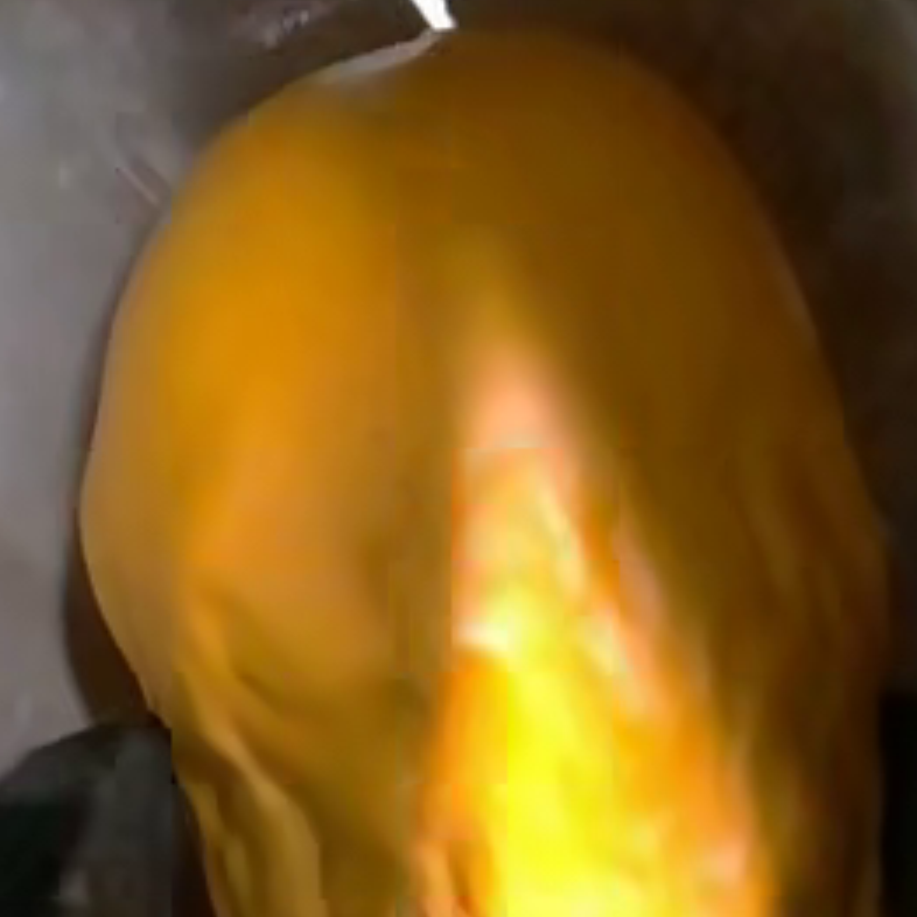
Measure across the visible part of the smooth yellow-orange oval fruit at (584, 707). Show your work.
Physical size ≈ 4.4 cm
Endpoints: (208, 850), (882, 595)
Size in the image = sqrt((882 - 208)^2 + (850 - 595)^2) = 721 px
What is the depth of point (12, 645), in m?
0.12
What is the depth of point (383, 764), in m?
0.08
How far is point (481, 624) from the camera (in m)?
0.07
